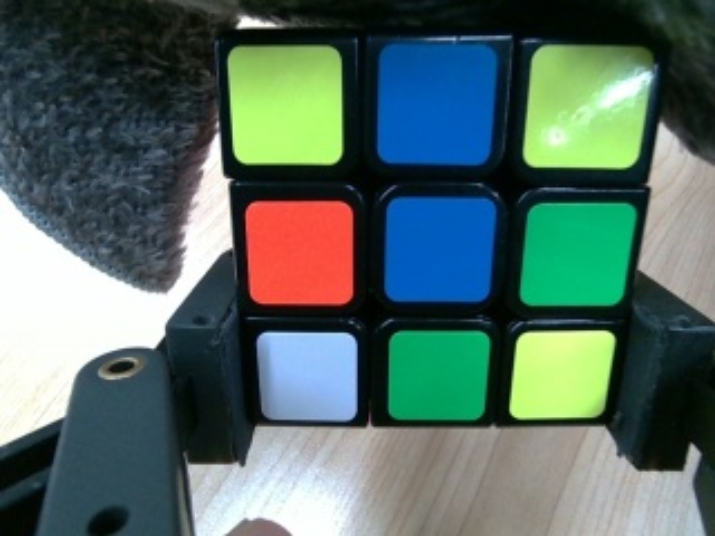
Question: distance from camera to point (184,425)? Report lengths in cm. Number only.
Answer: 7.5

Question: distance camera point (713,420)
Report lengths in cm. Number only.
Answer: 6.8

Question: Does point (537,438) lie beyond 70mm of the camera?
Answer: Yes.

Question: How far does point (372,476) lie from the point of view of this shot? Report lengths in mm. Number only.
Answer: 137

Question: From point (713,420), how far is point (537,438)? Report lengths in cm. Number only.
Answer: 7.3

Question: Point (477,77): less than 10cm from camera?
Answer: Yes.

